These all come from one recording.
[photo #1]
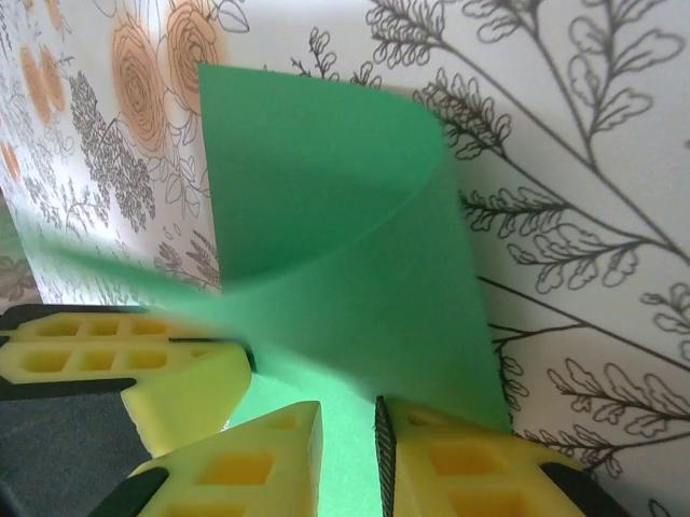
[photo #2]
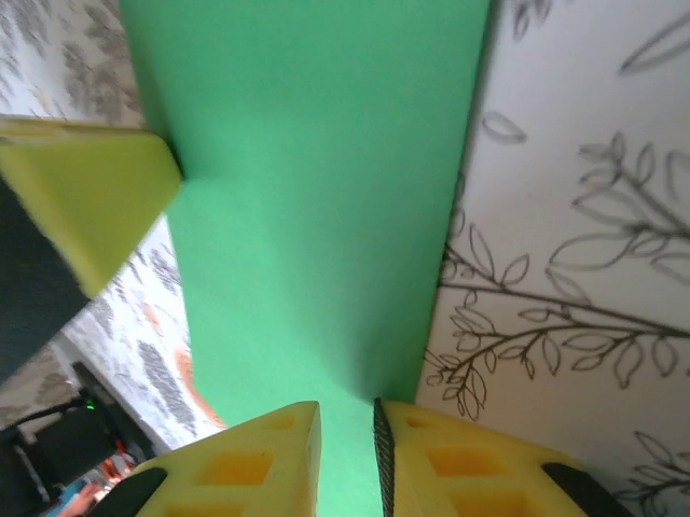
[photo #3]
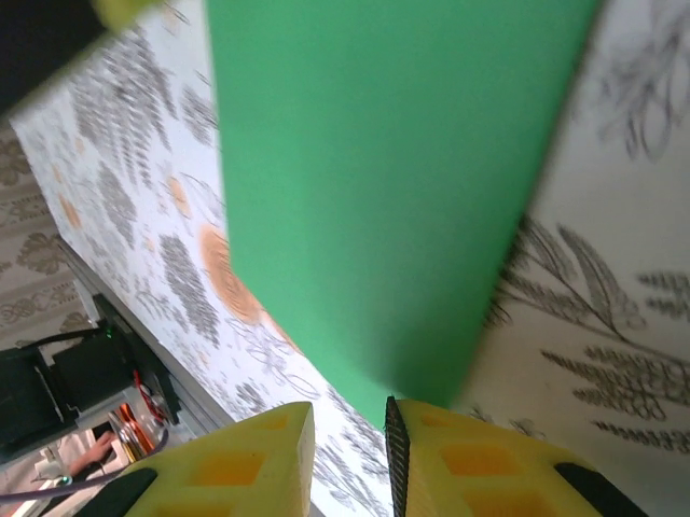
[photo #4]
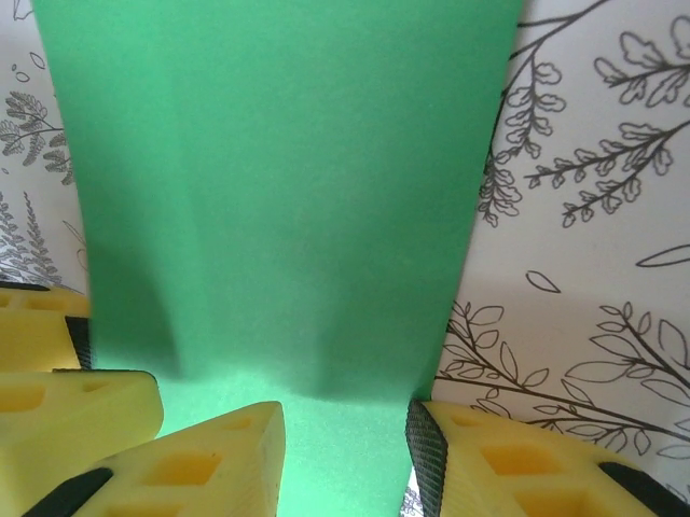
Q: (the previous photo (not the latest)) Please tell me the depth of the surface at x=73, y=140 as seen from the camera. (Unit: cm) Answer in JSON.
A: {"value_cm": 28.0}
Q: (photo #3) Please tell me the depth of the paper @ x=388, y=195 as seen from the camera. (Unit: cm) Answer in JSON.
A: {"value_cm": 8.3}
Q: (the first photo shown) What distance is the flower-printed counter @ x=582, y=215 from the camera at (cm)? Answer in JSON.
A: {"value_cm": 5.3}
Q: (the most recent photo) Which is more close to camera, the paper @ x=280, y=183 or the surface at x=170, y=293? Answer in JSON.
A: {"value": "paper @ x=280, y=183"}
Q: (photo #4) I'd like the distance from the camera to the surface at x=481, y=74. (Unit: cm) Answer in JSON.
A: {"value_cm": 6.1}
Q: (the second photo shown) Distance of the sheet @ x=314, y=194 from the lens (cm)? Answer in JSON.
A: {"value_cm": 7.9}
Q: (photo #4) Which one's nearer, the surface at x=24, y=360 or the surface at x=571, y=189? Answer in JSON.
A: {"value": "surface at x=571, y=189"}
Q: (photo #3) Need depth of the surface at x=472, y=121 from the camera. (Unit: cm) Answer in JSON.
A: {"value_cm": 6.5}
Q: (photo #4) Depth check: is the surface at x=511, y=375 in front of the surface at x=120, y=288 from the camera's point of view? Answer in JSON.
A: {"value": true}
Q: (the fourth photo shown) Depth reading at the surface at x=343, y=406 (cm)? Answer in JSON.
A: {"value_cm": 9.7}
